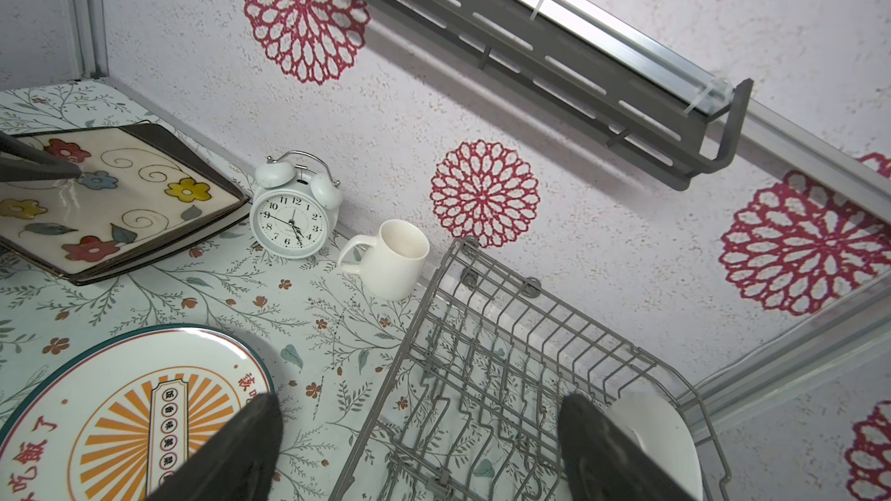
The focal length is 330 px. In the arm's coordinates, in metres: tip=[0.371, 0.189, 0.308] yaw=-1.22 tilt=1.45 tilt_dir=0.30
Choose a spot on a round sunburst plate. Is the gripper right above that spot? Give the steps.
Round sunburst plate: at (119, 428)
Spot straight below the gripper: below the image
Error right in the image: about -0.163 m
Error up in the image: about 0.085 m
Image right, in the arm's axes = (cos(yaw), sin(yaw)) = (cos(-1.22), sin(-1.22)) = (0.344, -0.939)
Image up, in the arm's axes = (-sin(yaw), cos(yaw)) = (0.939, 0.344)
Move = error right * image right + error up * image up = -0.163 * (0.344, -0.939) + 0.085 * (0.939, 0.344) = (0.024, 0.182) m
New position = tip + move = (0.371, 0.189) + (0.024, 0.182) = (0.395, 0.371) m
Length of the move = sqrt(0.024^2 + 0.182^2) = 0.184 m
Lined up (within 0.02 m)? 0.184 >= 0.02, so no
